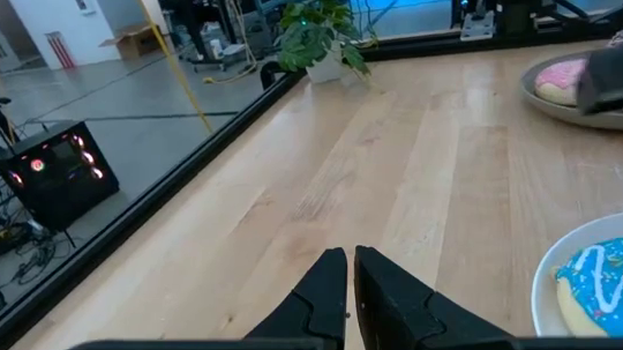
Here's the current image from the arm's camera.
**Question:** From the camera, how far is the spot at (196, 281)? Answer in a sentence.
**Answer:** Along the camera's viewing axis, the spot at (196, 281) is 0.309m out.

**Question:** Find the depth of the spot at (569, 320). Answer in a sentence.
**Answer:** Along the camera's viewing axis, the spot at (569, 320) is 0.185m out.

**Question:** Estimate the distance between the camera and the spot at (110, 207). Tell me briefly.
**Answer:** From the lens, the spot at (110, 207) is about 2.198m away.

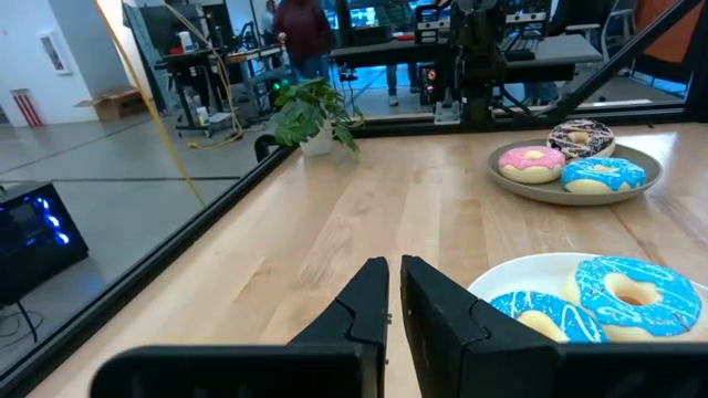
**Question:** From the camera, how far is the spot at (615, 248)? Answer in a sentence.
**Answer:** Along the camera's viewing axis, the spot at (615, 248) is 0.343m out.

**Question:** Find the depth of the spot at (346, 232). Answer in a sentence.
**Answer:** Along the camera's viewing axis, the spot at (346, 232) is 0.432m out.

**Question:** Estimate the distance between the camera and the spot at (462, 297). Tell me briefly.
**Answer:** From the lens, the spot at (462, 297) is about 0.076m away.

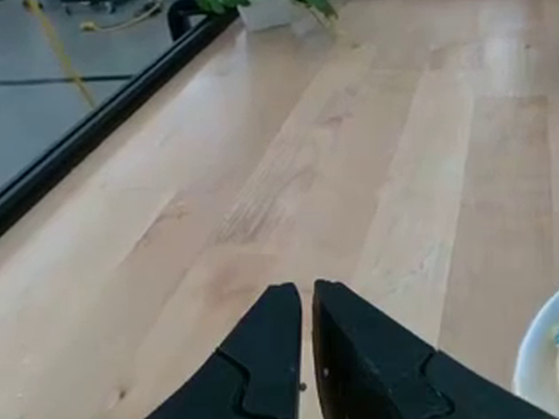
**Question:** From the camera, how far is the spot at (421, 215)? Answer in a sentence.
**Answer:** Along the camera's viewing axis, the spot at (421, 215) is 0.337m out.

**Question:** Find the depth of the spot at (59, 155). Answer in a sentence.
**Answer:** Along the camera's viewing axis, the spot at (59, 155) is 0.459m out.

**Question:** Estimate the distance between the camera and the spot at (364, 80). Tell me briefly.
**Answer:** From the lens, the spot at (364, 80) is about 0.497m away.

